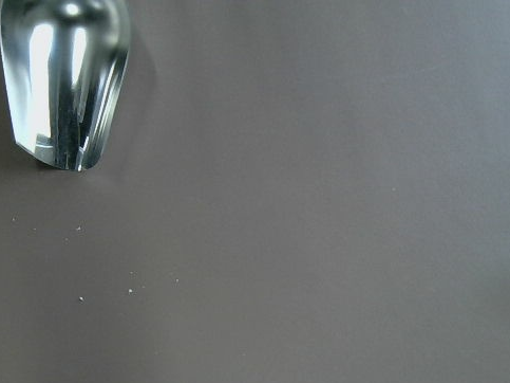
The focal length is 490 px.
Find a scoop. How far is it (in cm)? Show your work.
Location: (64, 48)
Edges: (5, 85), (120, 85)
Apparent span = 120 - 5 = 115 px
Real span ≈ 8.4 cm
Distance from the camera = focal length · real span / apparent span = 490 · 8.4 / 115 = 35.8 cm
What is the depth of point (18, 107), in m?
0.362
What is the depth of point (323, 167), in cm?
38.1
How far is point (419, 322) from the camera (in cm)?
38.0
